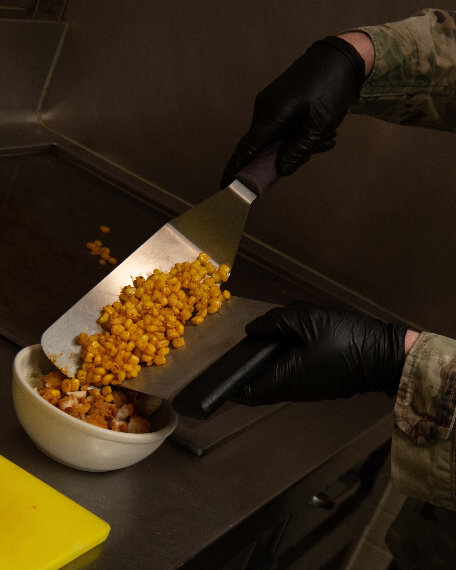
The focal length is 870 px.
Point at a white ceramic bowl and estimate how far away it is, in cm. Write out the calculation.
Location: (75, 431)
Opposite edges: (12, 391), (143, 457)
Size in the image = √((143 − 12)² + (457 − 391)²) = 147 px
Real size ≈ 11.7 cm
Distance = focal length × real size ÷ size in the image = 870 × 11.7 ÷ 147 = 69.2 cm
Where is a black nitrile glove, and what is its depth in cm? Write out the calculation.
Location: (325, 355)
Opposite edges: (232, 398), (403, 348)
Size in the image = √((403 − 232)² + (398 − 348)²) = 178 px
Real size ≈ 15.8 cm
Distance = focal length × real size ÷ size in the image = 870 × 15.8 ÷ 178 = 77.2 cm
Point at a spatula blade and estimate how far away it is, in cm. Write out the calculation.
Location: (152, 254)
Opposite edges: (44, 351), (251, 192)
Size in the image = √((251 − 44)² + (351 − 192)²) = 261 px
Real size ≈ 26.1 cm
Distance = focal length × real size ÷ size in the image = 870 × 26.1 ÷ 261 = 87.0 cm
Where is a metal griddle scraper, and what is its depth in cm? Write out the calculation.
Location: (162, 254)
Opposite edges: (123, 384), (280, 145)
Size in the image = √((280 − 123)² + (384 − 145)²) = 286 px
Real size ≈ 27.4 cm
Distance = focal length × real size ÷ size in the image = 870 × 27.4 ÷ 286 = 83.3 cm
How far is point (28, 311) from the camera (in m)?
0.88
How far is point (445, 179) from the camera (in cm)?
113.8
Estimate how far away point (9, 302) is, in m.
0.88
